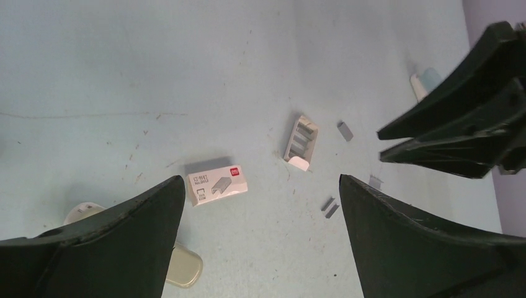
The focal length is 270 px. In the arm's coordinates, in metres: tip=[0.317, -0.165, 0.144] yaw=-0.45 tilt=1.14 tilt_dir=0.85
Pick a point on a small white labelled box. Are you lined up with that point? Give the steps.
Small white labelled box: at (218, 183)
Where the gripper would land if lowered vertically: (199, 189)
Gap right in the picture: about 0.018 m
Gap up in the picture: about 0.006 m
Picture right, in the arm's axes = (cos(yaw), sin(yaw)) = (cos(-0.45), sin(-0.45)) = (0.900, -0.435)
Picture up, in the arm's axes = (-sin(yaw), cos(yaw)) = (0.435, 0.900)
Move = gap right * picture right + gap up * picture up = 0.018 * (0.900, -0.435) + 0.006 * (0.435, 0.900) = (0.019, -0.002) m
New position = tip + move = (0.317, -0.165) + (0.019, -0.002) = (0.336, -0.167) m
Distance to move = sqrt(0.019^2 + (-0.002)^2) = 0.019 m
Lined up (within 0.02 m)? 0.019 < 0.02, so yes
